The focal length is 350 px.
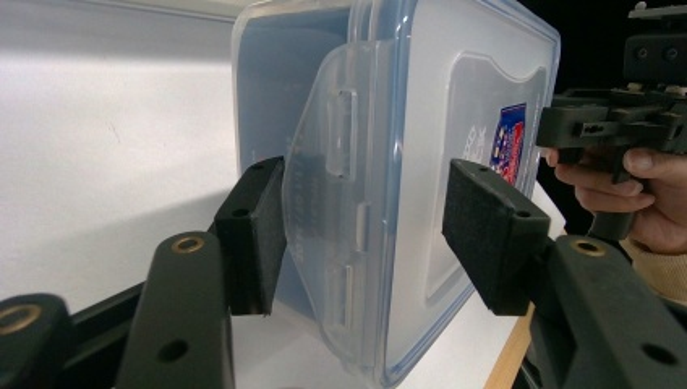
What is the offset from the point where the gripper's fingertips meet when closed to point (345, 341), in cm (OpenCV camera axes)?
(-0.9, 4.5, 0.2)

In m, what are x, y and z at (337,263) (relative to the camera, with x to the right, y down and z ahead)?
(-0.002, 0.021, 0.106)

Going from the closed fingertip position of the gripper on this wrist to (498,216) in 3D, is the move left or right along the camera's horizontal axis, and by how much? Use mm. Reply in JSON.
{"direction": "right", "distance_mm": 26}

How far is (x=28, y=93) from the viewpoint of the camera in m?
0.15

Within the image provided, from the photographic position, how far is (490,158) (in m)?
0.19

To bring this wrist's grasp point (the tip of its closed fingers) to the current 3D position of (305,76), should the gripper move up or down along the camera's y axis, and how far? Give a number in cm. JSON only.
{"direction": "up", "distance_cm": 3.8}

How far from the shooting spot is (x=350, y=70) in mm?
92

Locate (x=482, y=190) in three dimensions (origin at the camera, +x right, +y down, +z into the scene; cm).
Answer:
(3.5, -0.1, 8.8)

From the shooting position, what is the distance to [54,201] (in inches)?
5.29

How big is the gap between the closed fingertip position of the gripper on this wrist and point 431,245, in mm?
46

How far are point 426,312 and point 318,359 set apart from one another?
0.05 metres

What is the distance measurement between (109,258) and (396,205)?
11.4cm

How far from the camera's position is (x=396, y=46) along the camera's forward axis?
0.09 meters

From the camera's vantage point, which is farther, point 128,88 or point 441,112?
point 128,88

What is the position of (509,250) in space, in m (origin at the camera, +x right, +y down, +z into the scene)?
(0.037, 0.012, 0.077)

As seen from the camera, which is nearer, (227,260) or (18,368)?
(18,368)

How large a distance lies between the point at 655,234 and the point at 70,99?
0.38 m

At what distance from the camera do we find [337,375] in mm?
163

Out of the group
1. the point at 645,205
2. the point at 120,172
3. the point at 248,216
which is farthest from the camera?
the point at 645,205

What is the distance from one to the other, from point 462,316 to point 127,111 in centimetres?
23.2

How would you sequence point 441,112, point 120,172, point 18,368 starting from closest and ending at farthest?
point 18,368, point 441,112, point 120,172

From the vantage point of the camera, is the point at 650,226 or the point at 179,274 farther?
the point at 650,226

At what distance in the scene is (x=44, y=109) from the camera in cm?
14.9

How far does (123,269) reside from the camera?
0.14 metres

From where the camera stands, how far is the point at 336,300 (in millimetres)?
112

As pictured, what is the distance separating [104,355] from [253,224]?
36mm

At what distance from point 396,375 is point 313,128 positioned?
0.09 metres
